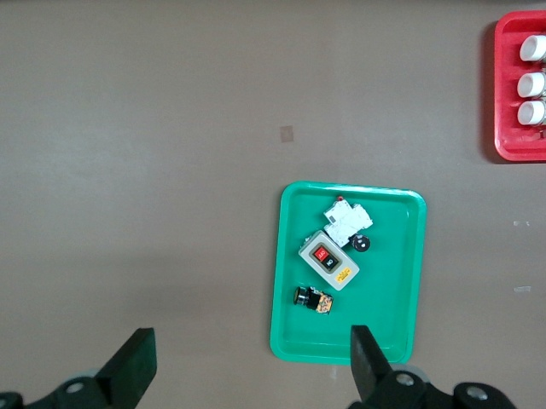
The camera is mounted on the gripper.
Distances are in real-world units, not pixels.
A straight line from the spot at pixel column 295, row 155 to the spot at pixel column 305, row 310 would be 293 millimeters long.
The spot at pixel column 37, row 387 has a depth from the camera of 635 millimeters.
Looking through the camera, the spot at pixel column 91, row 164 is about 615 millimeters away.
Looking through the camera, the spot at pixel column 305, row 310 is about 625 millimeters away.
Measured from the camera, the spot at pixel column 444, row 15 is 602 millimeters away.
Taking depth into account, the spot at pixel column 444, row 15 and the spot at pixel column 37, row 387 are 1043 millimeters apart.
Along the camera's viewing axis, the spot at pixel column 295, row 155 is 614 millimeters out.
